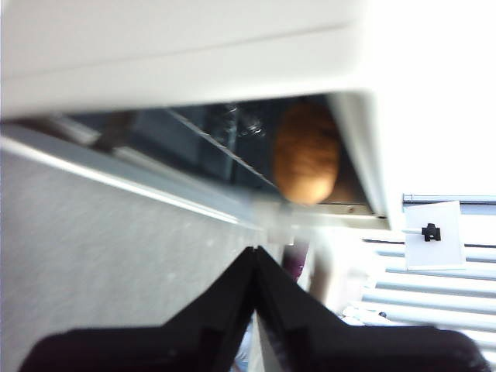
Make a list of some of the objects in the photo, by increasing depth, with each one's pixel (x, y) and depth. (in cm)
1. white board: [448, 253]; 129.2 cm
2. black clip: [430, 232]; 134.3 cm

